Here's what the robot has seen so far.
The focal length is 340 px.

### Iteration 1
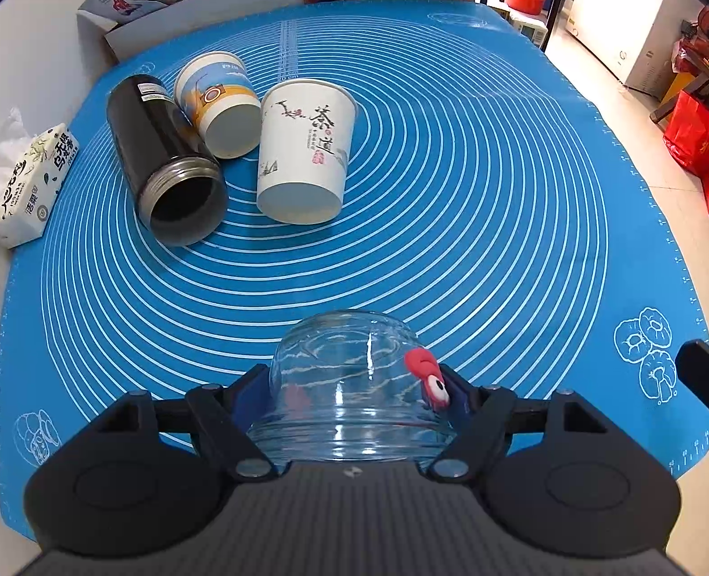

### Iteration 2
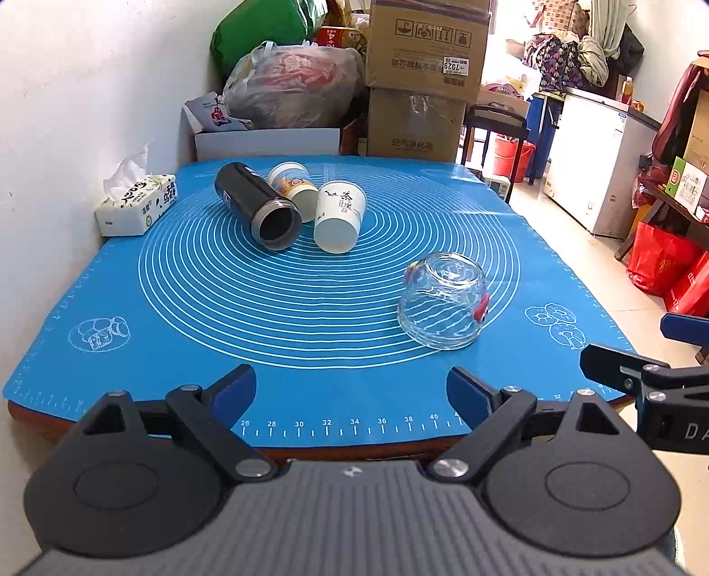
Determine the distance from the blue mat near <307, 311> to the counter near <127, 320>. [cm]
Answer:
18.9
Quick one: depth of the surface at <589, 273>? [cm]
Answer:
129.5
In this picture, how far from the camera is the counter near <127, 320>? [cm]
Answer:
28.5
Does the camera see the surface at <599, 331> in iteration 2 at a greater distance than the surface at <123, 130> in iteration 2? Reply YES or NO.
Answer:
NO
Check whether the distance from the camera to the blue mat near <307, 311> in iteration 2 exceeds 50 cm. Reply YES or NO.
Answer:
NO
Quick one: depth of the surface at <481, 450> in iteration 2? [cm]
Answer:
6.5
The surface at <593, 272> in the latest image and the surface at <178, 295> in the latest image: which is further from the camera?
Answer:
surface at <593, 272> in the latest image
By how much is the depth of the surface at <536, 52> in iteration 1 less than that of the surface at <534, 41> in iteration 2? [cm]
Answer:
135.4
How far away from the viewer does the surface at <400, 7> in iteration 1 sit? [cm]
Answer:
37.1
